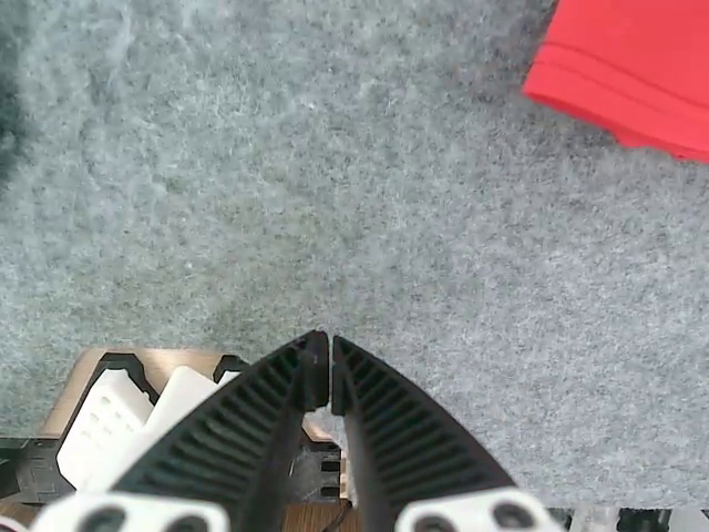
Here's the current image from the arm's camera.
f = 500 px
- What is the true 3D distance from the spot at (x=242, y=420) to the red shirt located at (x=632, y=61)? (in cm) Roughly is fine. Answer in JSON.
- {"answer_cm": 16}
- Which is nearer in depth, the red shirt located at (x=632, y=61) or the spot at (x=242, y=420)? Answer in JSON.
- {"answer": "spot at (x=242, y=420)"}
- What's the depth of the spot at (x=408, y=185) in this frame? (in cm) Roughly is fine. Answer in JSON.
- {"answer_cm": 21}
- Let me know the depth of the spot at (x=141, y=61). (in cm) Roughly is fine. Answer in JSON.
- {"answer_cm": 19}
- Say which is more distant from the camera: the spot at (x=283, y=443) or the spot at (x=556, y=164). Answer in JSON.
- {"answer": "spot at (x=556, y=164)"}
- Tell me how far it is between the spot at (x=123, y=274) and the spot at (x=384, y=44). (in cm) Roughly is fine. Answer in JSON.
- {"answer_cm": 14}
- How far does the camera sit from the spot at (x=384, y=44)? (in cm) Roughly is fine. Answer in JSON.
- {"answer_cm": 19}
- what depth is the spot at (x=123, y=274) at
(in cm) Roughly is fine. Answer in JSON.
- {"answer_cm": 22}
